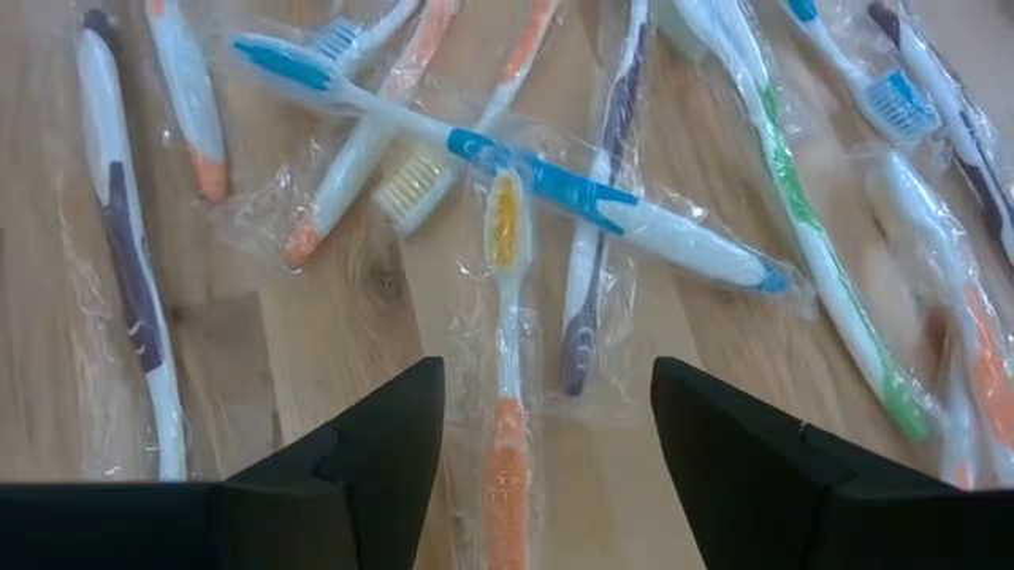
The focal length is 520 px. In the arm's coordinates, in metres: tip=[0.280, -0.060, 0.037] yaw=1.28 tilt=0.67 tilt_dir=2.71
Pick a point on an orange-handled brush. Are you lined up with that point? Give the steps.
Orange-handled brush: at (506, 382)
Spot straight below the gripper: (526, 402)
Gap right in the picture ≈ -0.007 m
Gap up in the picture ≈ 0.005 m
Picture right, in the arm's axes = (cos(yaw), sin(yaw)) = (cos(1.28), sin(1.28)) = (0.287, 0.958)
Picture up, in the arm's axes = (-sin(yaw), cos(yaw)) = (-0.958, 0.287)
Move = gap right × picture right + gap up × picture up = -0.007 × (0.287, 0.958) + 0.005 × (-0.958, 0.287) = (-0.007, -0.005) m
Goal = tip + move = (0.280, -0.060) + (-0.007, -0.005) = (0.273, -0.065) m
Length of the move = √((-0.007)² + (-0.005)²) = 0.009 m
Lined up (within 0.02 m)? 0.009 < 0.02, so yes
